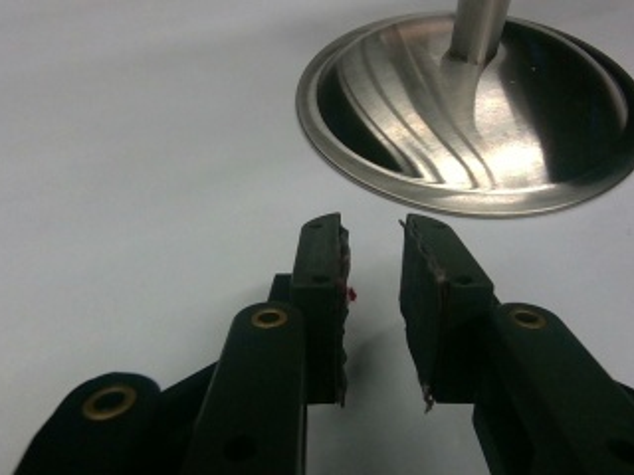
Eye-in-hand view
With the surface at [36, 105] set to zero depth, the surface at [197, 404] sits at -0.140 m.
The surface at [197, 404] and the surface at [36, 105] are 0.200 m apart.
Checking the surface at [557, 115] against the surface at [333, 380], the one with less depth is the surface at [333, 380].
